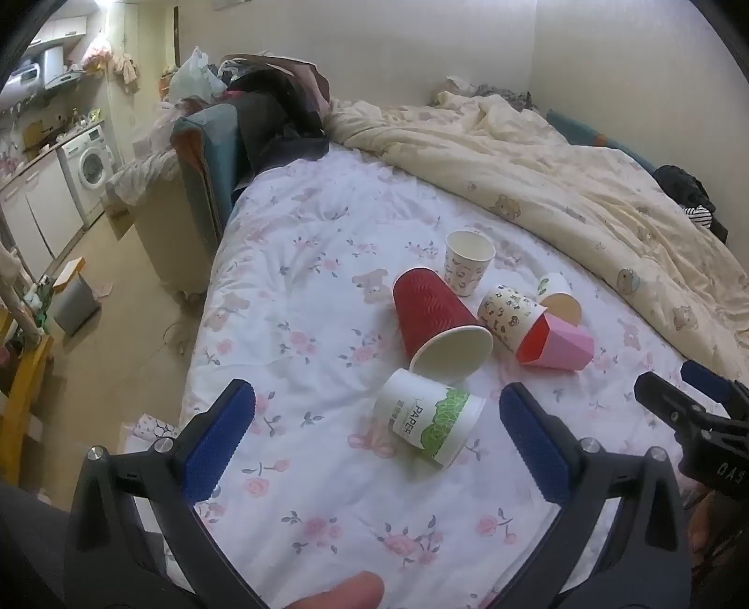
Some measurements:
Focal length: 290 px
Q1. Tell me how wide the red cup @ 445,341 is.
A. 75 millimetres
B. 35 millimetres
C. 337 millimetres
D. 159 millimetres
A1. A

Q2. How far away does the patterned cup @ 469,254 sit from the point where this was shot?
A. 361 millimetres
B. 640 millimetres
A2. A

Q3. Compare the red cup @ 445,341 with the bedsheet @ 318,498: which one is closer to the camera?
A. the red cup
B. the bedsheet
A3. B

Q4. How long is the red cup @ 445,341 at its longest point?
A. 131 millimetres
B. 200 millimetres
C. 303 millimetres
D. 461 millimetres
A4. A

